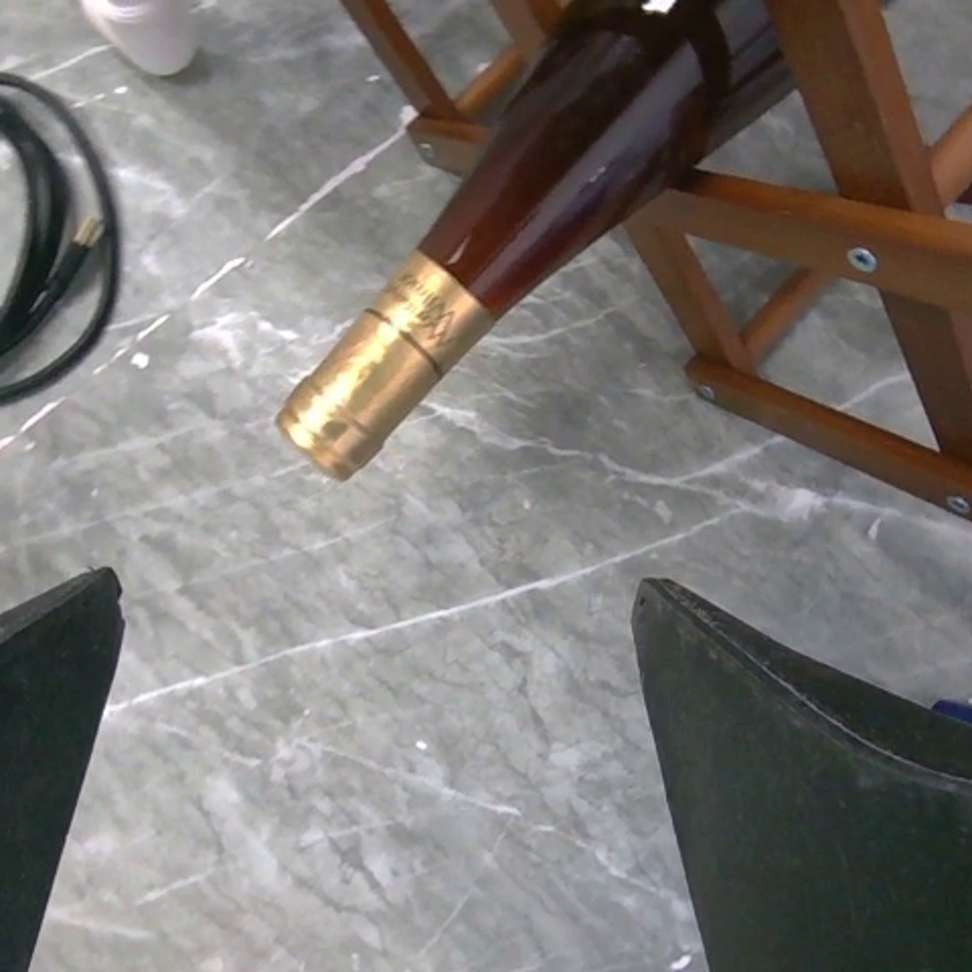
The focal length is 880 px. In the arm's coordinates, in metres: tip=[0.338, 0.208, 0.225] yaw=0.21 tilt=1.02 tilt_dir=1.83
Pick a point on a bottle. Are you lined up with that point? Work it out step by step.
Bottle: at (555, 152)
Where the gripper would land if it went straight down: (436, 604)
Error right in the picture ~ 0.039 m
Error up in the picture ~ 0.115 m
Picture right, in the arm's axes = (cos(yaw), sin(yaw)) = (cos(0.21), sin(0.21)) = (0.978, 0.208)
Picture up, in the arm's axes = (-sin(yaw), cos(yaw)) = (-0.208, 0.978)
Move = error right * picture right + error up * picture up = 0.039 * (0.978, 0.208) + 0.115 * (-0.208, 0.978) = (0.014, 0.121) m
New position = tip + move = (0.338, 0.208) + (0.014, 0.121) = (0.352, 0.329) m
Length of the move = sqrt(0.014**2 + 0.121**2) = 0.122 m
Lined up (within 0.02 m)? 0.122 >= 0.02, so no
